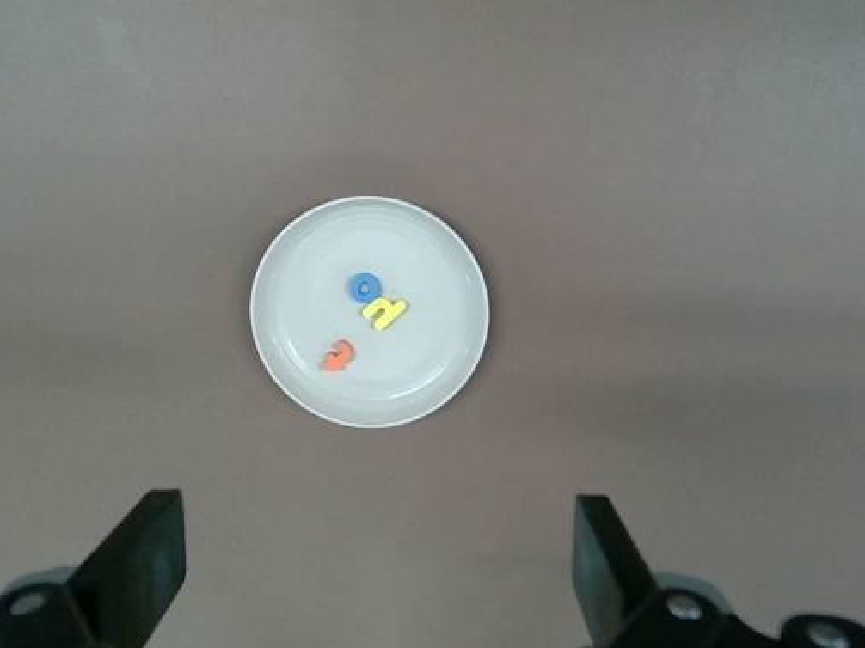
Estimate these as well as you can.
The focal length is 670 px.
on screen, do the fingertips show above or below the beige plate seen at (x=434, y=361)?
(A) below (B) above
(A)
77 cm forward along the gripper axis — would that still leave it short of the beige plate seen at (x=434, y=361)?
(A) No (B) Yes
(A)
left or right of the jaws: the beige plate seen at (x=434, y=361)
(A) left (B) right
(B)
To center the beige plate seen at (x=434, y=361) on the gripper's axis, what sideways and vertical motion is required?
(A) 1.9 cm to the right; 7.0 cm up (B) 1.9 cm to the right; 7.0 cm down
(B)
